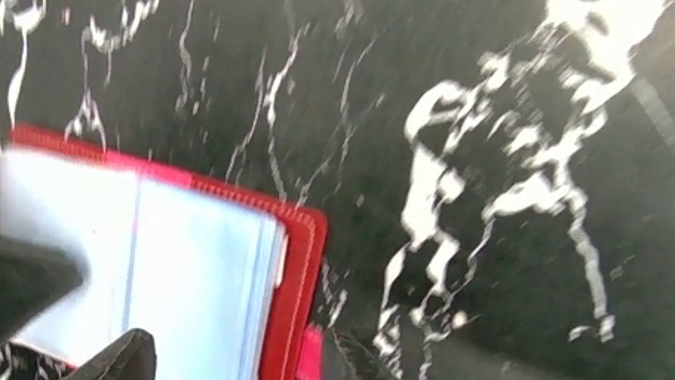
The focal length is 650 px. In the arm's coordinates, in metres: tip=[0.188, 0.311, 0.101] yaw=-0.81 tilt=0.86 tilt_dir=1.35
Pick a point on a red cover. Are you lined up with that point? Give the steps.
Red cover: at (303, 220)
Going straight down, the gripper lands at: (374, 278)
Error right in the image ≈ -0.026 m
Error up in the image ≈ 0.019 m
Image right, in the arm's axes = (cos(yaw), sin(yaw)) = (cos(-0.81), sin(-0.81)) = (0.689, -0.724)
Image up, in the arm's axes = (-sin(yaw), cos(yaw)) = (0.724, 0.689)
Move = error right * image right + error up * image up = -0.026 * (0.689, -0.724) + 0.019 * (0.724, 0.689) = (-0.004, 0.032) m
Goal = tip + move = (0.188, 0.311) + (-0.004, 0.032) = (0.184, 0.343) m
Length of the move = sqrt((-0.004)^2 + 0.032^2) = 0.032 m
Lined up (within 0.02 m)? 0.032 >= 0.02, so no
